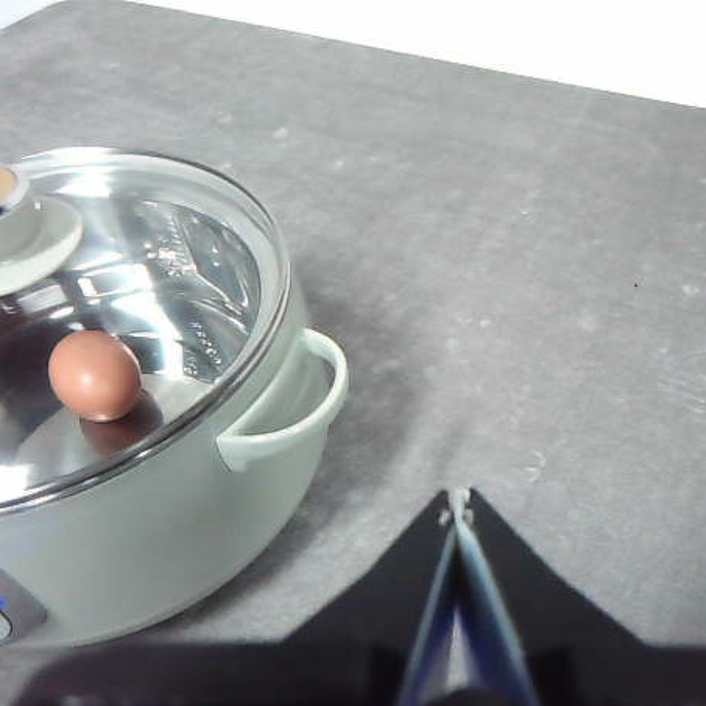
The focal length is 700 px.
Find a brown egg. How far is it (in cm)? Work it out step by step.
Pixel: (94, 370)
Edge pixels: (94, 331), (94, 420)
Apparent size = 420 - 331 = 89 px
Real size ~ 4.6 cm
Distance = focal length * real size / apparent size = 700 * 4.6 / 89 = 36.2 cm
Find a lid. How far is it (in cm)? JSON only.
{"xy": [170, 264], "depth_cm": 42.1}
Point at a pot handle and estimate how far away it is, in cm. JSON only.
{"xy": [239, 448], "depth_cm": 29.6}
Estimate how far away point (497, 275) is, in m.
0.544
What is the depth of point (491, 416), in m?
0.453
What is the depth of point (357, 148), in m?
0.661
